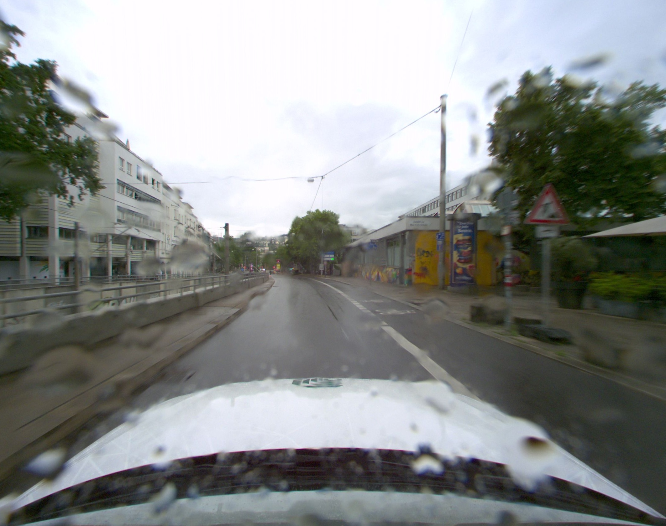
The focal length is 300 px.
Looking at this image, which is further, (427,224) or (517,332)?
(427,224)

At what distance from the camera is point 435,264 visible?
2066 cm

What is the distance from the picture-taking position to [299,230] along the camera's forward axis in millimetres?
61669

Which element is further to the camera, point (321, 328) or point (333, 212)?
point (333, 212)

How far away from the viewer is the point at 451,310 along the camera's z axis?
10042mm

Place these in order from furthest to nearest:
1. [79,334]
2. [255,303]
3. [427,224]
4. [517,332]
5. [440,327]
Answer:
1. [427,224]
2. [255,303]
3. [440,327]
4. [517,332]
5. [79,334]

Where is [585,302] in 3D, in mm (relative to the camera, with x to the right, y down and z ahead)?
(9896, 1529, 12673)

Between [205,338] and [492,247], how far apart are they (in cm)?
1988

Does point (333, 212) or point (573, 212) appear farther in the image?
point (333, 212)

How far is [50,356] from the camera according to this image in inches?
169

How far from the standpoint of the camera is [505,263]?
21245mm

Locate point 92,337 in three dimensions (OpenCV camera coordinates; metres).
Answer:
(-4.26, 1.30, 5.11)

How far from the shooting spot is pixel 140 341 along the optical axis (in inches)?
220

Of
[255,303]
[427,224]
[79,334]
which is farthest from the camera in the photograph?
[427,224]

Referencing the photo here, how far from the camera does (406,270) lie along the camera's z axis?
2083 cm

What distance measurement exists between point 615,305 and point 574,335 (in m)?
3.86

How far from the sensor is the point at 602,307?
9253 millimetres

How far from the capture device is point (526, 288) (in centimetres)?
1749

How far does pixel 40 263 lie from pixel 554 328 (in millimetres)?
41792

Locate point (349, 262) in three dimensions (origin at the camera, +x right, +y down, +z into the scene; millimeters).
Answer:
(3110, -72, 59745)

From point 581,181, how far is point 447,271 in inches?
319

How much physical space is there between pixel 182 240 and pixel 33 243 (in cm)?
4220

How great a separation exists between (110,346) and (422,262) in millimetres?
18323
